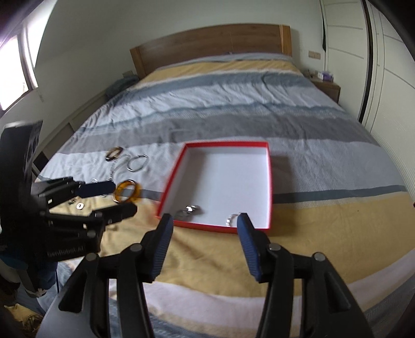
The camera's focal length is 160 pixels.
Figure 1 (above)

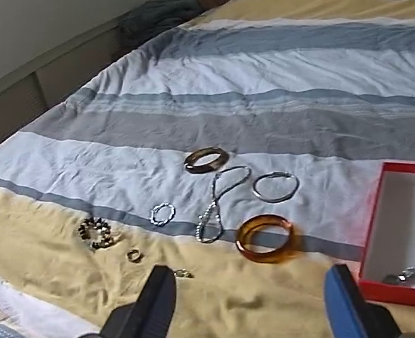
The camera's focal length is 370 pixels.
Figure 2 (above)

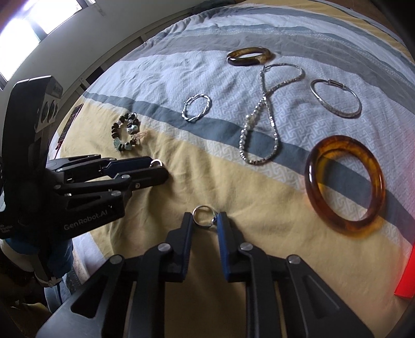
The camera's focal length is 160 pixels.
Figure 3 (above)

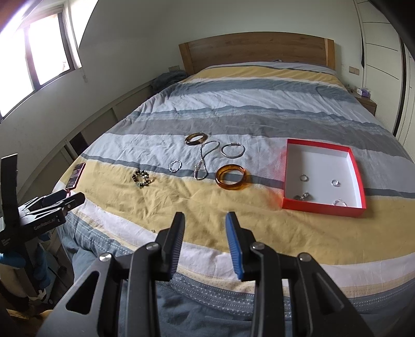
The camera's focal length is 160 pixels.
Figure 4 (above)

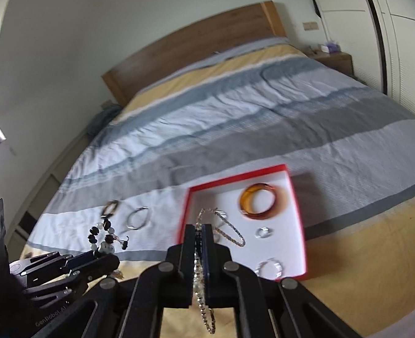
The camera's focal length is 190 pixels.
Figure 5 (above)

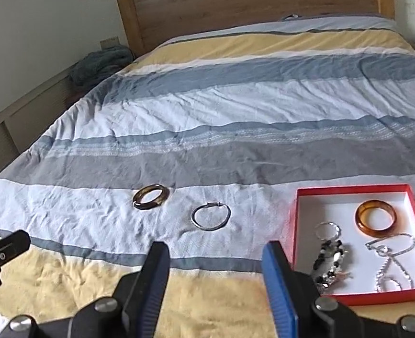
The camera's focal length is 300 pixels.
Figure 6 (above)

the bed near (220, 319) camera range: 35.2 cm
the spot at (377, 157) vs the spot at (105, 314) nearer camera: the spot at (105, 314)
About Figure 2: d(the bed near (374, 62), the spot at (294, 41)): 35.3 cm
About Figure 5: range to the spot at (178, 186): 46.6 cm
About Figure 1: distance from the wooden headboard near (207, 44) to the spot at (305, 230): 182.6 cm
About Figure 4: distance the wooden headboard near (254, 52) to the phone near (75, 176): 191.9 cm
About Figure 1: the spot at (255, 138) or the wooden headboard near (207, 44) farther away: the wooden headboard near (207, 44)
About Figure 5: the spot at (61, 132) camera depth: 148.7 cm
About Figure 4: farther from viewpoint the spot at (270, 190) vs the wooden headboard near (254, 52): the wooden headboard near (254, 52)
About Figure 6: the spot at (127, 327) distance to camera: 6.7 cm
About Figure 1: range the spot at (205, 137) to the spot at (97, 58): 211.8 cm
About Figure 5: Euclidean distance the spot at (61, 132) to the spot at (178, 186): 179.6 cm
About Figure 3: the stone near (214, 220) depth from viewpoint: 11.2 cm
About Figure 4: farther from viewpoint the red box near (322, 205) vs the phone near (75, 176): the phone
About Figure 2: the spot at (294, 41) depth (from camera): 115.6 cm
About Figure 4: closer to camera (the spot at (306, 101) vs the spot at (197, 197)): the spot at (197, 197)
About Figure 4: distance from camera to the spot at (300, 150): 39.6 cm
